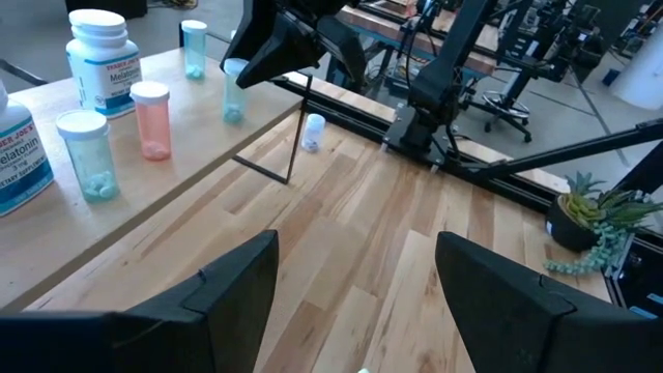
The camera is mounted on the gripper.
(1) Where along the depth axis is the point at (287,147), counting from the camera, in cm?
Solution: 60.4 centimetres
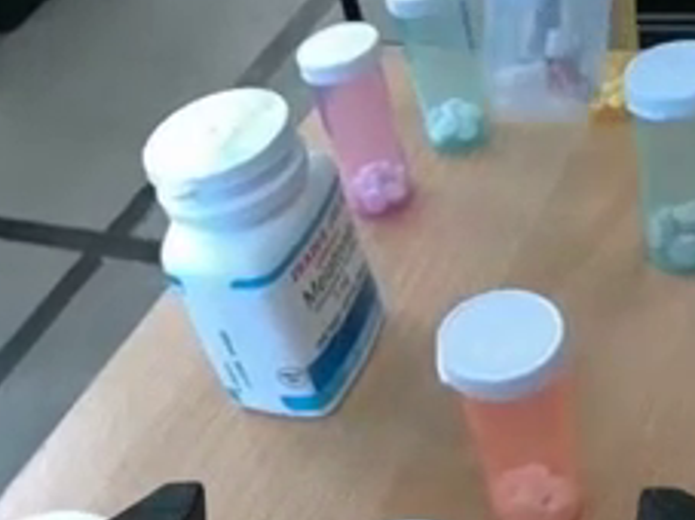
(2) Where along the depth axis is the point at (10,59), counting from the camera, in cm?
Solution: 302.7 centimetres
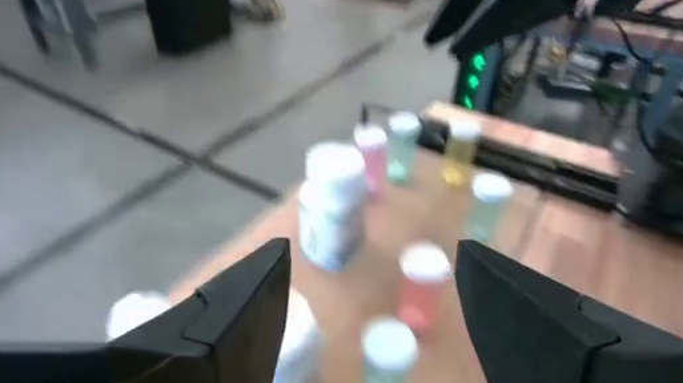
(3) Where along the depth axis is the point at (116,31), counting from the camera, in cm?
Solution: 347.8 centimetres
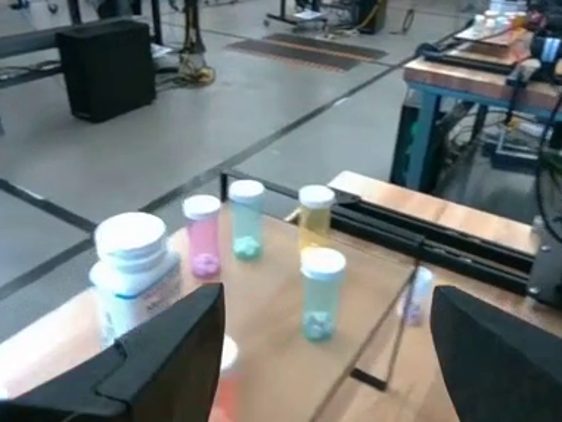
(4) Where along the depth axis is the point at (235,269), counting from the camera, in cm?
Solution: 38.6 centimetres
